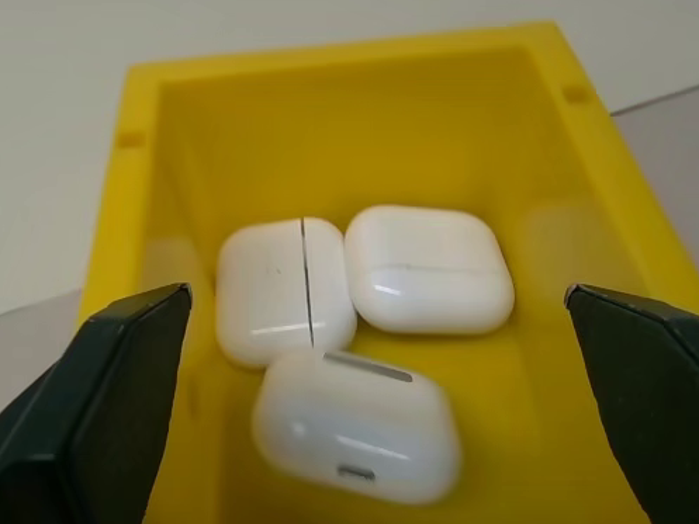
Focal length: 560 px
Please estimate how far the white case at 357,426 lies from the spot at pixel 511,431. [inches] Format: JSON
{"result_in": 1.9}
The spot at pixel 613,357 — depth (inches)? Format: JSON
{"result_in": 3.5}
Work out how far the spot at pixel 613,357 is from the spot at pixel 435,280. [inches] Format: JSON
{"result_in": 2.8}
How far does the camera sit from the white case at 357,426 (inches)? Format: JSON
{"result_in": 5.3}
